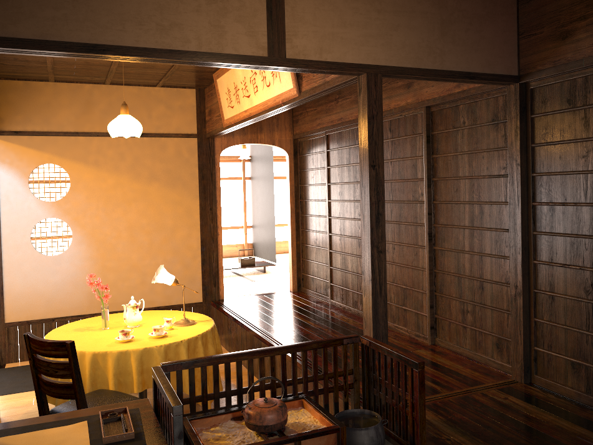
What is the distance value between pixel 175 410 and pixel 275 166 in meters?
14.2

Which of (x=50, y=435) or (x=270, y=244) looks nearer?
(x=50, y=435)

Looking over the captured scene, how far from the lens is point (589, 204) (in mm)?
3235

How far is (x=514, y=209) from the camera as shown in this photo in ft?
12.2

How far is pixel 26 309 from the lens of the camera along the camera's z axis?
19.9 feet

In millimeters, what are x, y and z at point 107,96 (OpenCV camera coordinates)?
(-2153, -1436, 6281)

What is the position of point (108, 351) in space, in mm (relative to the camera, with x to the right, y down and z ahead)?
(-1311, 893, 3892)

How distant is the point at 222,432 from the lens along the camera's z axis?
2.51m

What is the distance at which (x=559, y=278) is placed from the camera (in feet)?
11.4

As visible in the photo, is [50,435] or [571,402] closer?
[50,435]

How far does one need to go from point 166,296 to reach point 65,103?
2.47m

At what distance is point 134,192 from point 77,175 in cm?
64

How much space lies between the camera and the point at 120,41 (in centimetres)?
264

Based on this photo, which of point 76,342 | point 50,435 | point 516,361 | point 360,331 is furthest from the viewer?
point 360,331

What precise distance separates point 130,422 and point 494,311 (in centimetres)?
271

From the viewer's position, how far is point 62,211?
20.2 ft

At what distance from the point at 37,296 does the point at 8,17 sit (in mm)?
4322

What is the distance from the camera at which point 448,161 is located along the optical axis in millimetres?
4433

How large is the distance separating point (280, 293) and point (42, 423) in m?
4.82

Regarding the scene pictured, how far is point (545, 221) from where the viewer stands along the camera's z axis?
3.56 metres

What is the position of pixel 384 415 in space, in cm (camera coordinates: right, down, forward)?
(47, 103, 298)

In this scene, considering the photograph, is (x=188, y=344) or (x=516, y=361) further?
(x=188, y=344)

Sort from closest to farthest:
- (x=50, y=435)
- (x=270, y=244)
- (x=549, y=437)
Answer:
1. (x=50, y=435)
2. (x=549, y=437)
3. (x=270, y=244)
